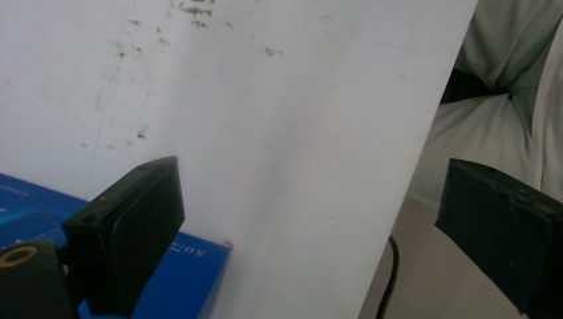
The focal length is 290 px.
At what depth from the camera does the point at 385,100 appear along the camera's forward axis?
26.3 centimetres

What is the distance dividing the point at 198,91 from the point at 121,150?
0.311 ft

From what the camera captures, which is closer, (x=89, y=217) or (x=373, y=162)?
(x=89, y=217)

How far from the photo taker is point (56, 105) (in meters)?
0.272

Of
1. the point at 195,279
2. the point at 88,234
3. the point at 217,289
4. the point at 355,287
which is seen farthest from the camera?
the point at 355,287

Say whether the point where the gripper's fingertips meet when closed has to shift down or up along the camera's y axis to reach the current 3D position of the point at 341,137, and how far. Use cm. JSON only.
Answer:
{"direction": "up", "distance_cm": 2.8}

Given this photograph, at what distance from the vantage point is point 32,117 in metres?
0.275

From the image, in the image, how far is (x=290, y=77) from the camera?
0.262 metres

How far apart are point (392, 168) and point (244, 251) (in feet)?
0.535

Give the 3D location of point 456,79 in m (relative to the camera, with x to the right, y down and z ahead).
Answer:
(0.296, -0.137, 0.486)

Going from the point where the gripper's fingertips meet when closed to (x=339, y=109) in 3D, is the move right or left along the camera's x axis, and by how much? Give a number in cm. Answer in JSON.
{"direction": "right", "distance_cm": 4.3}

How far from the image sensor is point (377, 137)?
0.876 feet

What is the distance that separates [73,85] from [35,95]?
0.039 m

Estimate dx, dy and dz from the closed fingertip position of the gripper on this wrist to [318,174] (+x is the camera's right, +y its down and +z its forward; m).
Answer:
(0.024, 0.007, 0.159)

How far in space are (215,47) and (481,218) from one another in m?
0.246

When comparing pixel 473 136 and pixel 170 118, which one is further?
pixel 473 136

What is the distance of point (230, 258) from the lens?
0.934ft

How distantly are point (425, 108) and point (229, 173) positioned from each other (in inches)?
7.55

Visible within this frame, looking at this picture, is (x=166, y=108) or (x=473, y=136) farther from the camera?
(x=473, y=136)

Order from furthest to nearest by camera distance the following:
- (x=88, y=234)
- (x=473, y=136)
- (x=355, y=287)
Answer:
1. (x=473, y=136)
2. (x=355, y=287)
3. (x=88, y=234)

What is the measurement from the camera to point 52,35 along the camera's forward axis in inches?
10.40

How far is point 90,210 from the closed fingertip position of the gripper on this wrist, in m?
0.072

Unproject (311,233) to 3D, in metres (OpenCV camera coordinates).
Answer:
(0.028, 0.071, 0.279)

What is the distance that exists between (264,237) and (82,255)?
0.227 metres

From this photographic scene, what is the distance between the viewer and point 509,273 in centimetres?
7.0

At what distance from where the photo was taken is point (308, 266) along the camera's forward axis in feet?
0.929

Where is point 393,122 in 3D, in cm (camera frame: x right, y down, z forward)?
(10.3, -3.4, 26.5)
